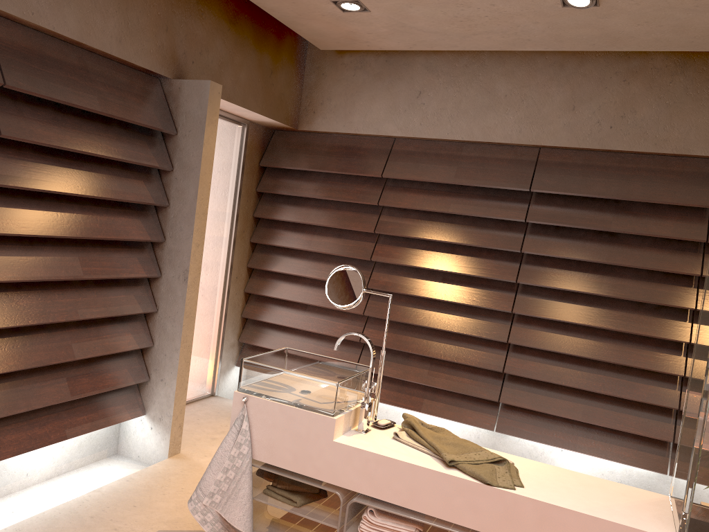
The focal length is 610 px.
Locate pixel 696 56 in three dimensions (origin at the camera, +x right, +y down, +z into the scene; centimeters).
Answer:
(193, -118, 346)

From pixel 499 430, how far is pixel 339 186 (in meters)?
1.94

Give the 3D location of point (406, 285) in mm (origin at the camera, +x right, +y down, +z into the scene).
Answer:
(349, 132, 4104)

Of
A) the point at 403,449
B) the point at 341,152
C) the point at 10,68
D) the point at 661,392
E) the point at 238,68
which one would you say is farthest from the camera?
the point at 341,152

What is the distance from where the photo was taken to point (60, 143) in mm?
2601

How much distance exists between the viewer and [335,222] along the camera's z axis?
4299 mm

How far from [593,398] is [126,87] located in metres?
3.12

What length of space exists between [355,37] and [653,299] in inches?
92.2

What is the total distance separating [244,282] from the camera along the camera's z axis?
4.60 m

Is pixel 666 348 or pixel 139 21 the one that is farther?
pixel 666 348

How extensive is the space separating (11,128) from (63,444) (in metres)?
1.58

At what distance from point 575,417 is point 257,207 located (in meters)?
2.61

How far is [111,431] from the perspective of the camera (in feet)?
11.0

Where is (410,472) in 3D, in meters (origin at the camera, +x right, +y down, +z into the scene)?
(0.19, 0.68, 2.01)

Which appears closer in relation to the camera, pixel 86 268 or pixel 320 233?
pixel 86 268

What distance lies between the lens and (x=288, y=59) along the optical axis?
4244mm

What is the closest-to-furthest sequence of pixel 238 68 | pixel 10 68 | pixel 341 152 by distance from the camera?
pixel 10 68, pixel 238 68, pixel 341 152

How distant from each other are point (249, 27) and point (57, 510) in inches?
112

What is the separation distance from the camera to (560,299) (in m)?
3.75

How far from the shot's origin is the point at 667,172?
139 inches

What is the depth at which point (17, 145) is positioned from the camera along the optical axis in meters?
2.52

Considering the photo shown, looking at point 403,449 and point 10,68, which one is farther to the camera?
point 10,68

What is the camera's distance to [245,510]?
7.23 feet
